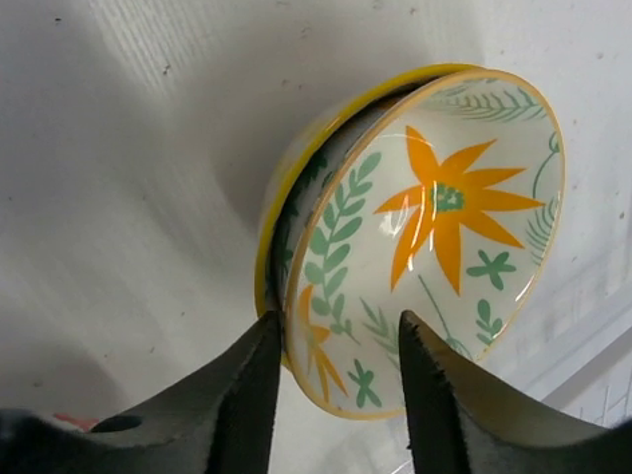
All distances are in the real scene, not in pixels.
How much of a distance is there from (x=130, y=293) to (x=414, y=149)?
0.117 m

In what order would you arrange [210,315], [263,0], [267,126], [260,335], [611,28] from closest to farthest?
[260,335]
[263,0]
[267,126]
[210,315]
[611,28]

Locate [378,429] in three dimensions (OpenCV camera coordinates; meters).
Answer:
(0.037, 0.115, 0.311)

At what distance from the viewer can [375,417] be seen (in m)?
0.181

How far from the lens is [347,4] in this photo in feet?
0.601

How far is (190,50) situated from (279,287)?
8.0 cm

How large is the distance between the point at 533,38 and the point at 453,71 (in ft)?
0.381

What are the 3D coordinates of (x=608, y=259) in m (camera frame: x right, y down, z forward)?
(0.207, 0.016, 0.360)

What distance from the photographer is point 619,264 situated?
1.220 feet

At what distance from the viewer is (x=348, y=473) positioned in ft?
1.042

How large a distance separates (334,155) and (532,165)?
92 mm

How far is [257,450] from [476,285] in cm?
13.6

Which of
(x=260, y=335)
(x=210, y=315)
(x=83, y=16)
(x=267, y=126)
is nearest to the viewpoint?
(x=260, y=335)

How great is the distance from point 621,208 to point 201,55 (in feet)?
0.976

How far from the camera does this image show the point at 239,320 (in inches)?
8.75

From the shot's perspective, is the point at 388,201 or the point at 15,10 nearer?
the point at 15,10

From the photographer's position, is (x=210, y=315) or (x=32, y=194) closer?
(x=32, y=194)

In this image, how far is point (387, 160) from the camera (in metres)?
0.196

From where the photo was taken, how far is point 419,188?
0.208 metres

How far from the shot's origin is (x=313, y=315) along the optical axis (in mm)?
194

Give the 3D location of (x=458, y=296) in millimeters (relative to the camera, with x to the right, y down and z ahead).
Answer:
(59, 24, 213)

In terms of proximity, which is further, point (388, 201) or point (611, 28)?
point (611, 28)

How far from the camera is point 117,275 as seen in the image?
7.34 inches
